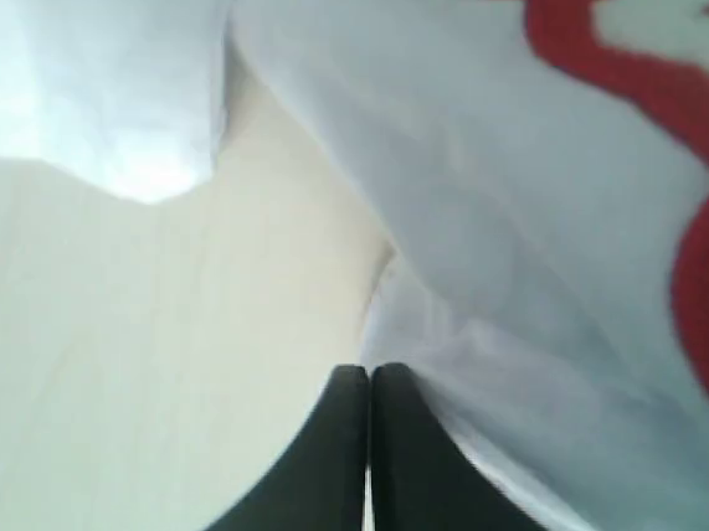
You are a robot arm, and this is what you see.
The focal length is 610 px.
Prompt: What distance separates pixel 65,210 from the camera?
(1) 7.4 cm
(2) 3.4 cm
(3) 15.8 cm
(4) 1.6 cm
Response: 3

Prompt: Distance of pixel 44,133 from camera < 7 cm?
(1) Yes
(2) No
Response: 2

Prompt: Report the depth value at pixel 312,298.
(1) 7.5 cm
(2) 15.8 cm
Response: 2

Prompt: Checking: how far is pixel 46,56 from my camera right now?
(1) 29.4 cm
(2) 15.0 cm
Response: 2

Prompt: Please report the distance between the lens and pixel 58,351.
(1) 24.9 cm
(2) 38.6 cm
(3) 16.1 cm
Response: 3

